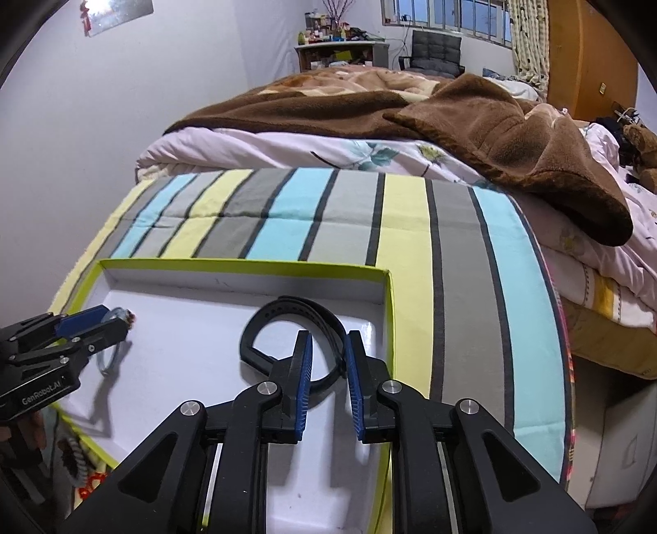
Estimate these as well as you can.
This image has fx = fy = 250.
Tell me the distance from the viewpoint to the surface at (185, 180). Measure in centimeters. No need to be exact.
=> 31 cm
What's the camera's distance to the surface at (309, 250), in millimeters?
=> 199 mm
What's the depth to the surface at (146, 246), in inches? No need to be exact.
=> 9 in
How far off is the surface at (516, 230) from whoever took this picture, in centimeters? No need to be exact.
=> 19 cm
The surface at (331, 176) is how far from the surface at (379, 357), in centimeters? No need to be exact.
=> 20 cm
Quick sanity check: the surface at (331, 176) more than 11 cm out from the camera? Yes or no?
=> yes
